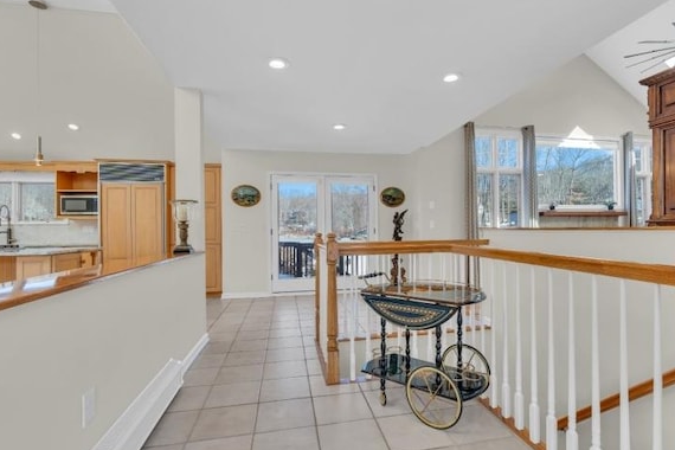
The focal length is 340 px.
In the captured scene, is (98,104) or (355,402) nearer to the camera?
(355,402)

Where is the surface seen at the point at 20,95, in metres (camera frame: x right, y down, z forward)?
(-4.59, -1.88, 5.18)

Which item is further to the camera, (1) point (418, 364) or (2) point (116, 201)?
(2) point (116, 201)

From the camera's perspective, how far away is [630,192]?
19.9 feet

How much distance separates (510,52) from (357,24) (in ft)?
3.90

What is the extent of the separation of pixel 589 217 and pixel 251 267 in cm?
613

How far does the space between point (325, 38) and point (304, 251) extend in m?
3.81

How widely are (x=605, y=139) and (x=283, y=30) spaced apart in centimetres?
684

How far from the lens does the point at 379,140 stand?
16.2 feet

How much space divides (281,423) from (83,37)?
229 inches

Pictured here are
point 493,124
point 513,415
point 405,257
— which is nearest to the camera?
point 513,415

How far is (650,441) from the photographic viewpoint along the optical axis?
7.86 ft

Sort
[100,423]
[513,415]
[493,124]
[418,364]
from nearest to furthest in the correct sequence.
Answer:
1. [100,423]
2. [513,415]
3. [418,364]
4. [493,124]

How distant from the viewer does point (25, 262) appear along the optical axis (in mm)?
4228

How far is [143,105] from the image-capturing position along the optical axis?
542 centimetres

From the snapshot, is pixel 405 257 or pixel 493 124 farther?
pixel 493 124

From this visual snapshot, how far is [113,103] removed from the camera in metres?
5.35

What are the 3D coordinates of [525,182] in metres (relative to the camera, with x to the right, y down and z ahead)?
(3.39, -0.75, 5.90)

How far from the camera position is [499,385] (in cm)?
233

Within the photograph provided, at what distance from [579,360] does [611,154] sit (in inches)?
209

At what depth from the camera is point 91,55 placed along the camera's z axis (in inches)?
200

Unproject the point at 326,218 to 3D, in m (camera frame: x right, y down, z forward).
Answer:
(-0.17, -0.10, 5.66)

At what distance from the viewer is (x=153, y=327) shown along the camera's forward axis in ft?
6.94
